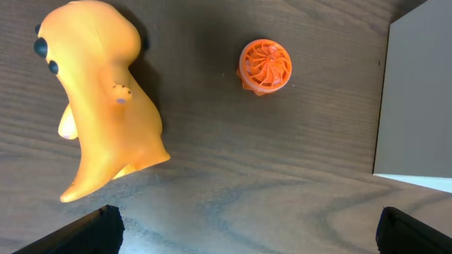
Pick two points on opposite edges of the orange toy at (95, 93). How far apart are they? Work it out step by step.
Actual size: about 13.1 cm
Edges: (74, 1), (115, 178)
Apparent size = sqrt((115 - 74)^2 + (178 - 1)^2) = 182 px
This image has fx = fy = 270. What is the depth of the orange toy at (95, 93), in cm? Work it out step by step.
Distance from the camera = focal length * actual size / apparent size = 270 * 13.1 / 182 = 19.4 cm
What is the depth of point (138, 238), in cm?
23.4
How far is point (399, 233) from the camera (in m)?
0.08
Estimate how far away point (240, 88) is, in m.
0.27
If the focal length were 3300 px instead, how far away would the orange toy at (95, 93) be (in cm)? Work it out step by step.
Distance from the camera = focal length * actual size / apparent size = 3300 * 13.1 / 182 = 237.5 cm
